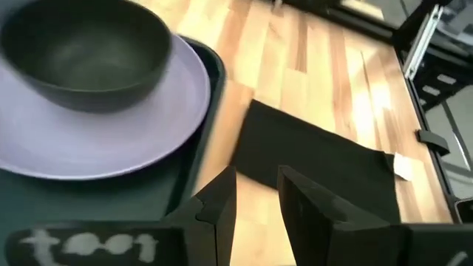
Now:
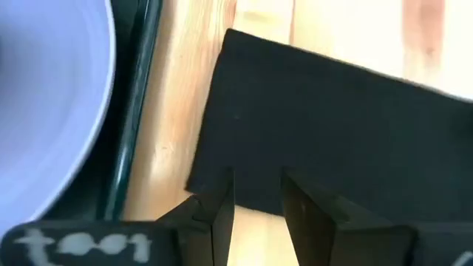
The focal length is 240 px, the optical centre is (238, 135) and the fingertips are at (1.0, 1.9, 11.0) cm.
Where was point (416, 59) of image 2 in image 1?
[342, 128]
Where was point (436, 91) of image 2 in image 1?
[356, 143]
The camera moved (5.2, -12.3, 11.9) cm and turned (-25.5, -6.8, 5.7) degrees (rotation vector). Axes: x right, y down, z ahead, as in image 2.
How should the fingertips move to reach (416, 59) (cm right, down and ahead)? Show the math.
Same point in image 1: (342, 128)
Lens distortion: small
Without the rotation = (342, 128) rotated by (25.5, 6.8, -5.7) degrees = (389, -8)
Disparity in y = -8 - 59 = -67 px
Pixels from centre = -8 - 135 = -143 px
Depth = (focal length * move down - pixels from centre * move ahead) / disparity = (240 * (-12.3) - (-143) * 11.9) / (-67) = (-2952 - (-1701.7)) / (-67) = -1250.3 / (-67) = 18.7 cm
Right of the camera ~ 14.1 cm
Down from the camera ~ -6.0 cm
From the fingertips = (right, down, depth) - fingertips = (14.1, -6.0, 18.7) - (1.0, 1.9, 11.0) = (13.1, -7.9, 7.7) cm
Would the fingertips close on that exact spot? no
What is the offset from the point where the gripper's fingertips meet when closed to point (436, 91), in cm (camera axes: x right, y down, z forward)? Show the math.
Same point in image 1: (356, 143)
Lens distortion: small
Without the rotation = (356, 143) rotated by (25.5, 6.8, -5.7) degrees = (404, 10)
Disparity in y = 10 - 91 = -81 px
Pixels from centre = 10 - 135 = -125 px
Depth = (focal length * move down - pixels from centre * move ahead) / disparity = (240 * (-12.3) - (-125) * 11.9) / (-81) = (-2952 - (-1487.5)) / (-81) = -1464.5 / (-81) = 18.1 cm
Right of the camera ~ 15.2 cm
Down from the camera ~ -3.4 cm
From the fingertips = (right, down, depth) - fingertips = (15.2, -3.4, 18.1) - (1.0, 1.9, 11.0) = (14.2, -5.3, 7.1) cm
Would the fingertips close on that exact spot? no
